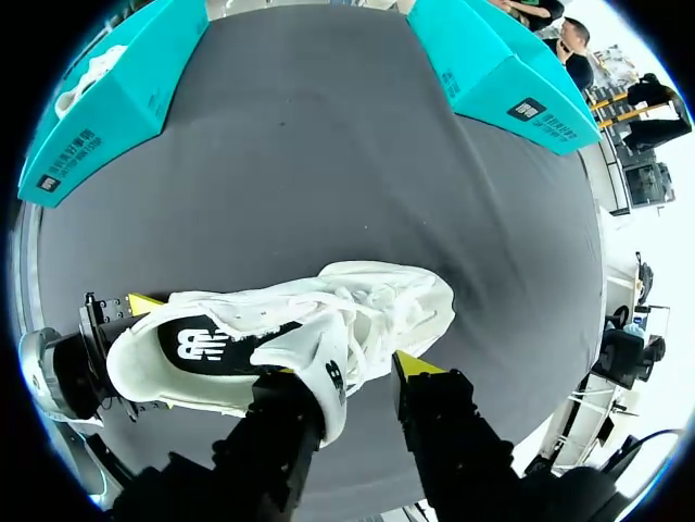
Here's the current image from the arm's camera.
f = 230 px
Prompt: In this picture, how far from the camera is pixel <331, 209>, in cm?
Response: 21.5 centimetres

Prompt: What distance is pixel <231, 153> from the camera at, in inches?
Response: 7.4 inches

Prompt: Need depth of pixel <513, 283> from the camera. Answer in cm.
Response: 27.7 centimetres

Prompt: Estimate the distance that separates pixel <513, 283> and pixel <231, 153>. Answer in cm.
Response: 39.0 centimetres

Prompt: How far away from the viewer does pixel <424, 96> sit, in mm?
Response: 244 millimetres

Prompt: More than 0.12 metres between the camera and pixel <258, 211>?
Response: yes

